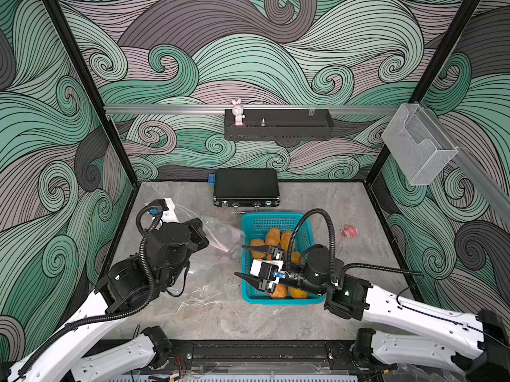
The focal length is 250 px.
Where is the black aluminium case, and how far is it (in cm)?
(228, 183), 116.6 cm
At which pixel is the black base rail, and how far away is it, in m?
(208, 354), 0.760 m
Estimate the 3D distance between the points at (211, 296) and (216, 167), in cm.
61.1
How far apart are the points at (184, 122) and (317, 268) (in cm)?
83.0
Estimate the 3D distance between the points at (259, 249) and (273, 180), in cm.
64.7
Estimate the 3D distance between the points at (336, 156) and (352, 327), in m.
0.723
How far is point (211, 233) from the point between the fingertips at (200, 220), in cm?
5.2
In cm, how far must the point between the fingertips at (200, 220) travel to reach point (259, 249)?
17.3
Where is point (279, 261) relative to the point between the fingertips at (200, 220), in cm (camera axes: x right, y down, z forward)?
19.2, 8.6, -8.5
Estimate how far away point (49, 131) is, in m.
0.728
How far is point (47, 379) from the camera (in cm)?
38.3
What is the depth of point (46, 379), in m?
0.381
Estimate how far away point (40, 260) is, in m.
0.704
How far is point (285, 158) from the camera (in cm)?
118.8
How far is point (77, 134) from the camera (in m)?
0.859
